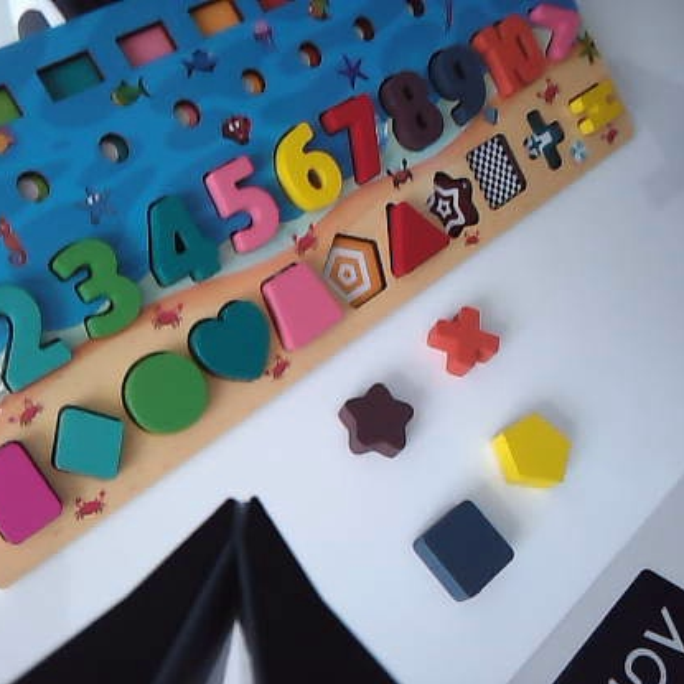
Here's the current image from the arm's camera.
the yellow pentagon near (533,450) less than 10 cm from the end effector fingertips no
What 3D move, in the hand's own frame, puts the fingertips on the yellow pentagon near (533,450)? right 11.9 cm, down 10.7 cm and forward 20.5 cm
